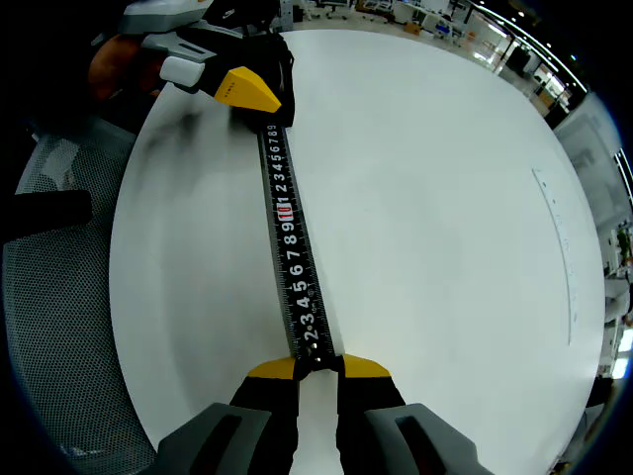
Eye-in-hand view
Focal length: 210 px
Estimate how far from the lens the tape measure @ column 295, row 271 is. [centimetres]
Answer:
~12.0 cm.
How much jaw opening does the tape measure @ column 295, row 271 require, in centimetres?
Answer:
~2.2 cm.
